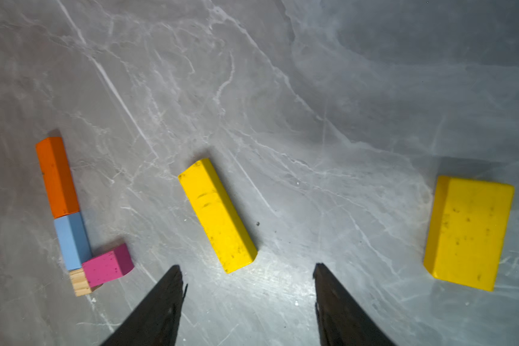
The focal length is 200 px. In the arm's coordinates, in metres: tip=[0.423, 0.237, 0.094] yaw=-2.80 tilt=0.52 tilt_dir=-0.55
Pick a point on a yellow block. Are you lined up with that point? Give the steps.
Yellow block: pixel (217, 215)
Where the gripper would land: (281, 219)
Error right in the picture ~ -0.052 m
Error up in the picture ~ 0.001 m
Picture right, in the arm's axes = (cos(yaw), sin(yaw)) = (cos(-2.80), sin(-2.80)) = (-0.942, -0.335)
Picture up, in the arm's axes = (-sin(yaw), cos(yaw)) = (0.335, -0.942)
Move = error right * picture right + error up * picture up = -0.052 * (-0.942, -0.335) + 0.001 * (0.335, -0.942) = (0.049, 0.016) m
New position = tip + move = (0.423, 0.237) + (0.049, 0.016) = (0.472, 0.253) m
Distance to move = sqrt(0.049**2 + 0.016**2) = 0.052 m
Lined up (within 0.02 m)? 0.052 >= 0.02, so no
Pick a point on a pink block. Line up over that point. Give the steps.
Pink block: pixel (105, 268)
Where the gripper would land: (281, 219)
Error right in the picture ~ -0.191 m
Error up in the picture ~ -0.070 m
Picture right, in the arm's axes = (cos(yaw), sin(yaw)) = (cos(-2.80), sin(-2.80)) = (-0.942, -0.335)
Picture up, in the arm's axes = (-sin(yaw), cos(yaw)) = (0.335, -0.942)
Move = error right * picture right + error up * picture up = -0.191 * (-0.942, -0.335) + (-0.070) * (0.335, -0.942) = (0.156, 0.130) m
New position = tip + move = (0.423, 0.237) + (0.156, 0.130) = (0.579, 0.367) m
Distance to move = sqrt(0.156**2 + 0.130**2) = 0.203 m
Lined up to begin with (within 0.02 m)? 0.203 >= 0.02, so no
